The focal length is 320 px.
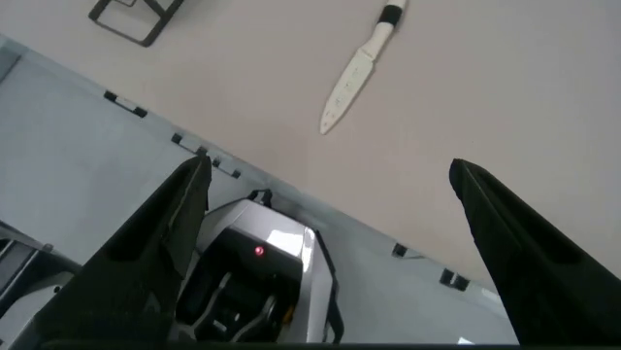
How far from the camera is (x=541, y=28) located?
0.37 metres

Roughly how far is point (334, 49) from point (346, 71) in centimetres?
3.9

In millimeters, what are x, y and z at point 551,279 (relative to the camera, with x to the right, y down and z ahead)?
(58, 25, 75)

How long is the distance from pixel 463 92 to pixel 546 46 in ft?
0.36

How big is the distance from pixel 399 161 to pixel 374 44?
152 millimetres

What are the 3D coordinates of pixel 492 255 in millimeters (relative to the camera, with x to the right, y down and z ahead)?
(59, 26, 101)

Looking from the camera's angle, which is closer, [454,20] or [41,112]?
[454,20]

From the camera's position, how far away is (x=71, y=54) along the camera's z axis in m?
0.47

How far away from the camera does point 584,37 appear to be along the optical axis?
1.170 feet

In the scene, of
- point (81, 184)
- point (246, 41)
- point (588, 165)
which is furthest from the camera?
point (81, 184)

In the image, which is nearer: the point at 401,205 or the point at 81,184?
the point at 401,205

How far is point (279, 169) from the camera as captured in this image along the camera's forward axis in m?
0.37

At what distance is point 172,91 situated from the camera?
424 mm

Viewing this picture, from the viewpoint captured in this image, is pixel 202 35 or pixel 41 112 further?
pixel 41 112

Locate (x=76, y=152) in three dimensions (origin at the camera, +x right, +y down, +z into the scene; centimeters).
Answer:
(-100.7, -9.4, 136.6)

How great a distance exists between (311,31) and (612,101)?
34.6 centimetres

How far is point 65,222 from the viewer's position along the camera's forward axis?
1.30 m

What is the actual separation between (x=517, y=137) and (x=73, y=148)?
162.5cm

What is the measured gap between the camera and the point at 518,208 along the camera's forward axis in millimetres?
96

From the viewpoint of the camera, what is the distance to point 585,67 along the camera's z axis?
0.35 m

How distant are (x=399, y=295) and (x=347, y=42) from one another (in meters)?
0.93

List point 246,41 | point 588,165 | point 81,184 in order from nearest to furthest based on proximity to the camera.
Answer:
point 588,165 → point 246,41 → point 81,184

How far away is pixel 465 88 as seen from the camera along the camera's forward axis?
36.2 centimetres
